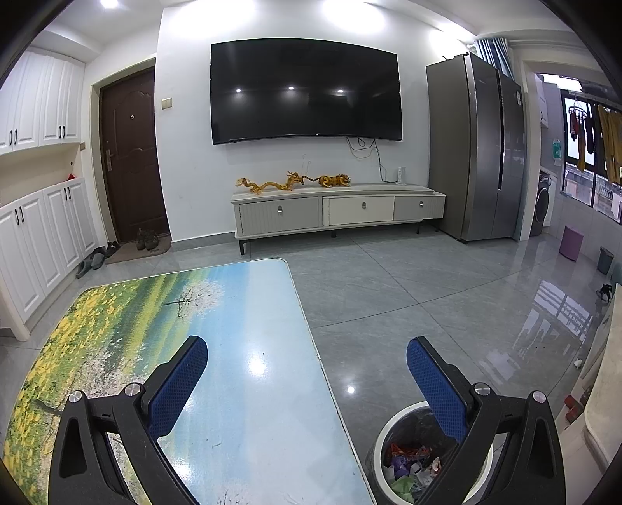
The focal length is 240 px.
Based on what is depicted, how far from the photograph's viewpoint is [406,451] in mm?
418

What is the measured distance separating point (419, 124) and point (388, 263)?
57.58 inches

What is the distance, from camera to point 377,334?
95.7 cm

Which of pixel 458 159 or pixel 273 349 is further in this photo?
pixel 458 159

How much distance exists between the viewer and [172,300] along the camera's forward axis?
411 mm

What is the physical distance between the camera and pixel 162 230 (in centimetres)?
229.3

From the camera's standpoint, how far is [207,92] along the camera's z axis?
1.324 metres

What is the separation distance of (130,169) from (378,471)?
116.92 inches

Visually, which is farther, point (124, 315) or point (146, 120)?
point (146, 120)

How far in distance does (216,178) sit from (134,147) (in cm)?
129.6

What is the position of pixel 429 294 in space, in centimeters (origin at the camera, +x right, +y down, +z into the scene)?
(66.8, 12.8, 118.4)

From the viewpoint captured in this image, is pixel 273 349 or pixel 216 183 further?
pixel 216 183

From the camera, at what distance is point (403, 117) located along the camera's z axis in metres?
1.724

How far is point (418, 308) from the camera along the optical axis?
3.561ft

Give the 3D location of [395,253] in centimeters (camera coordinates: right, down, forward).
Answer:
(64.2, -12.9, 165.4)

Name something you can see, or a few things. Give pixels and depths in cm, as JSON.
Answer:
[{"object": "tall steel refrigerator", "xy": [474, 147], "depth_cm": 138.7}, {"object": "low white cabinet", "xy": [338, 211], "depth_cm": 173.1}, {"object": "large dark television", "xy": [305, 89], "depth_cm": 143.0}, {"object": "round white-rimmed trash bin", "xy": [388, 439], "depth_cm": 37.2}]

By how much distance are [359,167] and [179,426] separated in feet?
6.798

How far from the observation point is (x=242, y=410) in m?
0.223
